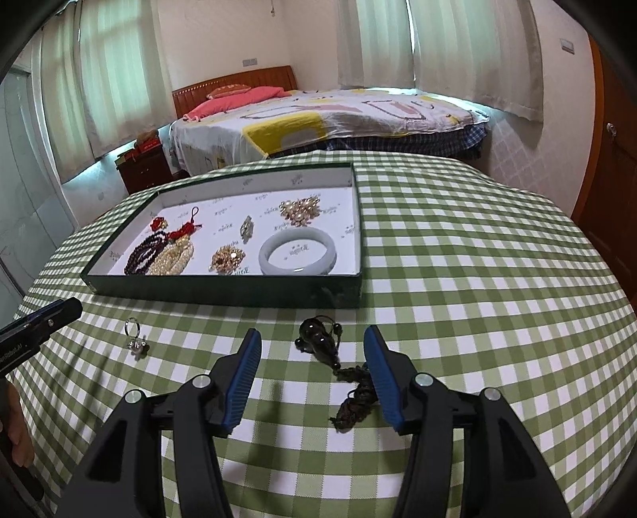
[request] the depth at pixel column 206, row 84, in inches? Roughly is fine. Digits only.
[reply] 68
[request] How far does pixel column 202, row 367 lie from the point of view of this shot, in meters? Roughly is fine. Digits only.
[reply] 0.15
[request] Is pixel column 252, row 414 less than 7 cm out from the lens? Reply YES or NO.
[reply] NO
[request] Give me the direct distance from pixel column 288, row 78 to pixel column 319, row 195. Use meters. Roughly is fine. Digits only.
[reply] 2.84
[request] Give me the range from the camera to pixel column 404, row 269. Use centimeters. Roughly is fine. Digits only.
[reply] 20
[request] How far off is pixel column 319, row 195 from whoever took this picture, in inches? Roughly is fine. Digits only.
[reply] 12
